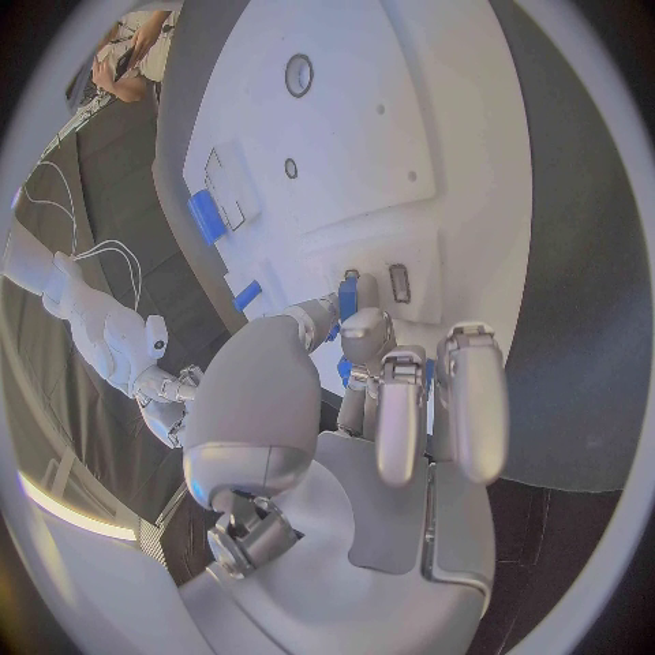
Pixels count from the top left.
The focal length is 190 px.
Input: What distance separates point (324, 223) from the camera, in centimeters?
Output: 12.3 centimeters
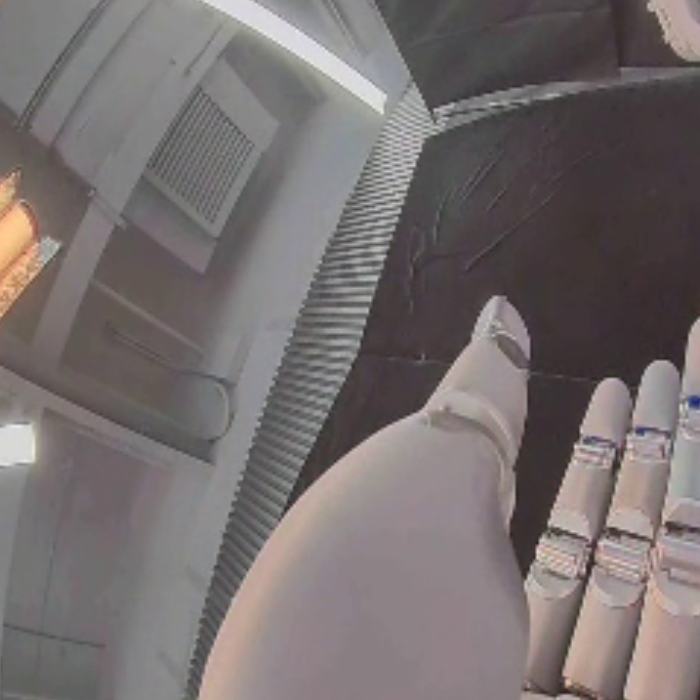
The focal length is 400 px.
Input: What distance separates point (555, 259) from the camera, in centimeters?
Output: 86.2 centimeters
